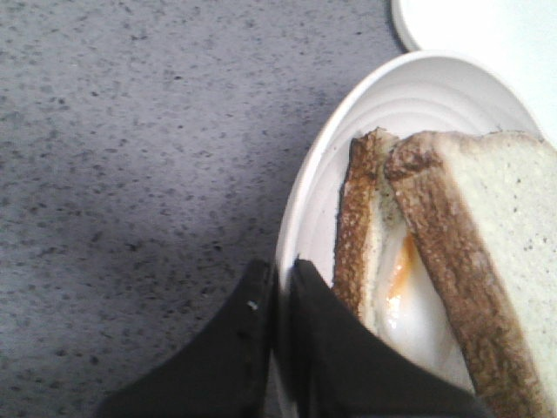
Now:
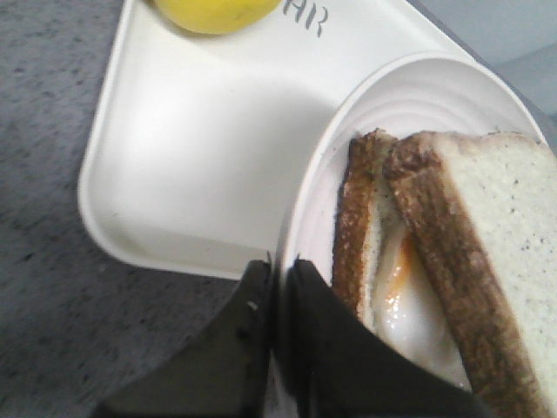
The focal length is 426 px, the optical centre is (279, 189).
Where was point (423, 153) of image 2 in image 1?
moved
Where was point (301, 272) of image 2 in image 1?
on the gripper
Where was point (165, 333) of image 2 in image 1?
hidden
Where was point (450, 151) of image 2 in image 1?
moved
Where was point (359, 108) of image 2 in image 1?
moved
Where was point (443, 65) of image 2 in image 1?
moved
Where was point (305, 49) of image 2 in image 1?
out of view
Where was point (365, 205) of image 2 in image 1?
moved
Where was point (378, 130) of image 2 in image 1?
moved
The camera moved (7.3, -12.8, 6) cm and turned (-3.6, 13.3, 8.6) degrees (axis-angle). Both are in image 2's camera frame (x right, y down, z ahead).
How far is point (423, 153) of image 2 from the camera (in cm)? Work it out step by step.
Same point in image 1: it moved, so can't triangulate
Depth ≈ 15.7 cm
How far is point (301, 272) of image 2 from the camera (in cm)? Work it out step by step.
Same point in image 1: it moves with the camera, so can't triangulate
Depth ≈ 11.3 cm
